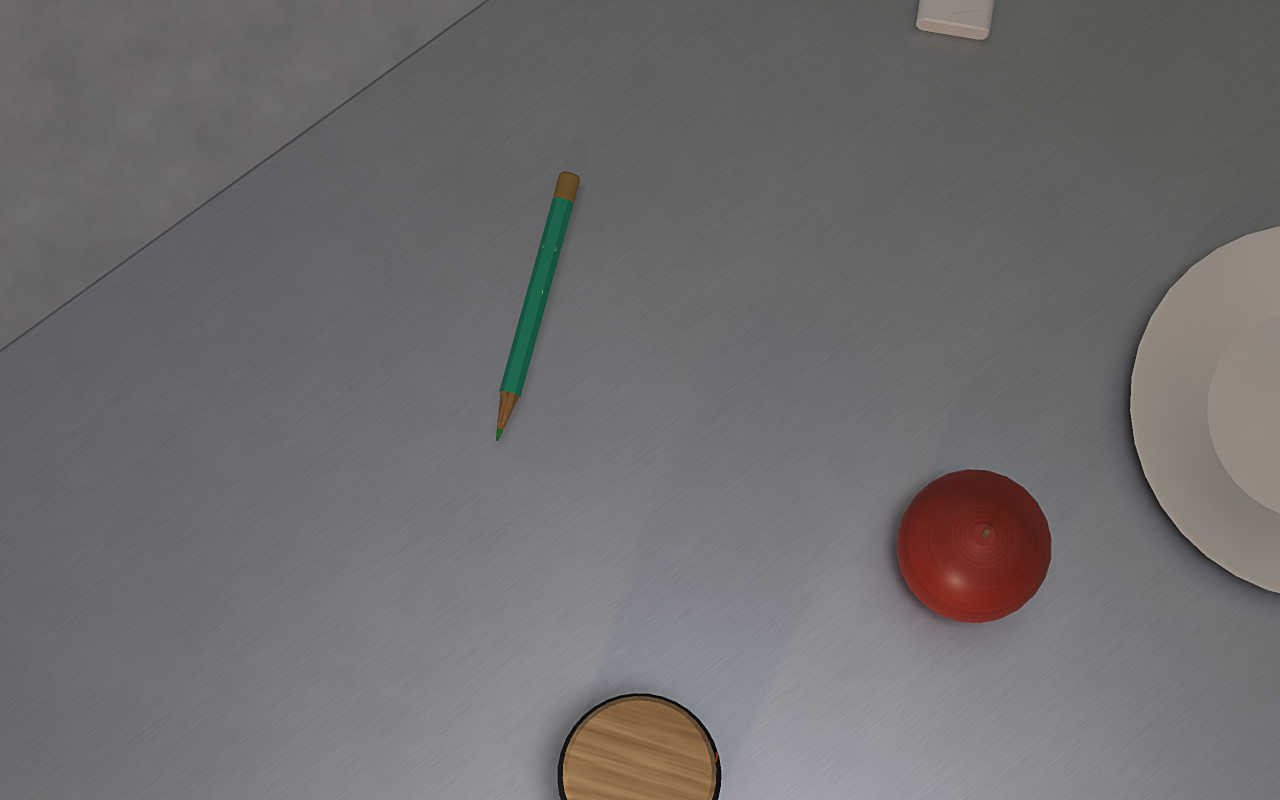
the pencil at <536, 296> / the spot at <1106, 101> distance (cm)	30.2
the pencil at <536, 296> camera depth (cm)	118.8
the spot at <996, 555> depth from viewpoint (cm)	110.8
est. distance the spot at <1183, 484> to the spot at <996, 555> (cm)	11.9
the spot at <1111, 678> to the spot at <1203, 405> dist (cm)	14.0
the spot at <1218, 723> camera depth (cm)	115.8
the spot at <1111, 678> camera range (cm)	116.2
